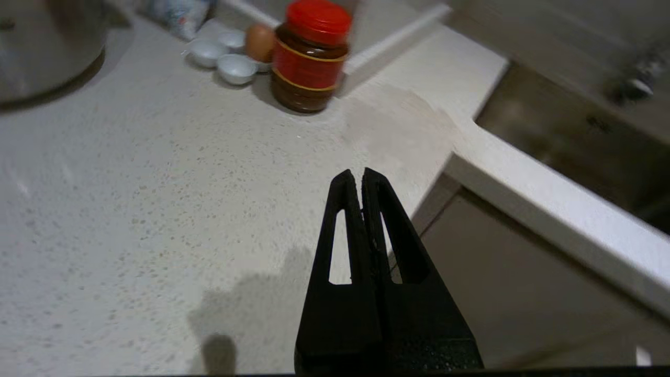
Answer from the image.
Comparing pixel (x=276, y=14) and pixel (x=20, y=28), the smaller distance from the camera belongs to pixel (x=20, y=28).
